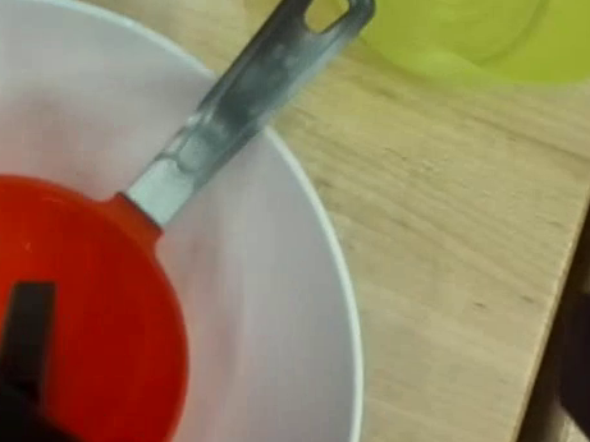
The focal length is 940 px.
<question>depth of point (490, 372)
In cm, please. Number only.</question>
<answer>33.5</answer>
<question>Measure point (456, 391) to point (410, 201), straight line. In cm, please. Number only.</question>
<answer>6.6</answer>
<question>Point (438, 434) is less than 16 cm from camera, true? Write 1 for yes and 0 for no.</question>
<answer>0</answer>
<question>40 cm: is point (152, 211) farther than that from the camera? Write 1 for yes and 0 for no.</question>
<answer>0</answer>
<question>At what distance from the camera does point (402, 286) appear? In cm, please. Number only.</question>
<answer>32.6</answer>
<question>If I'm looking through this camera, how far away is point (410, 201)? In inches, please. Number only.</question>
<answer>13.0</answer>
